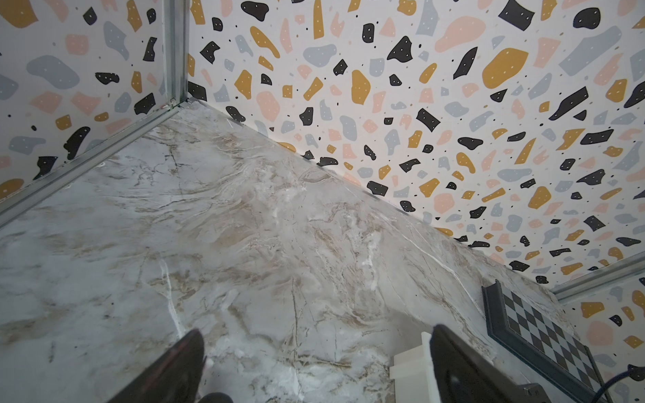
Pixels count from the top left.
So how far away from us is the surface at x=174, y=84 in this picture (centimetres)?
The surface at x=174, y=84 sits about 49.7 centimetres away.

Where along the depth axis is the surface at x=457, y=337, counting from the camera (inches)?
About 3.3 inches.

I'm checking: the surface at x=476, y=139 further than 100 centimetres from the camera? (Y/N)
N

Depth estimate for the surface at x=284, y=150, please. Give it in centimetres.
Approximately 54.2 centimetres.

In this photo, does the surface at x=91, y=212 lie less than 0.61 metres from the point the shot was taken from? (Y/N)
Y

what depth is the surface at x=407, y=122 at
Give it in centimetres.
Somewhere near 50.8 centimetres.

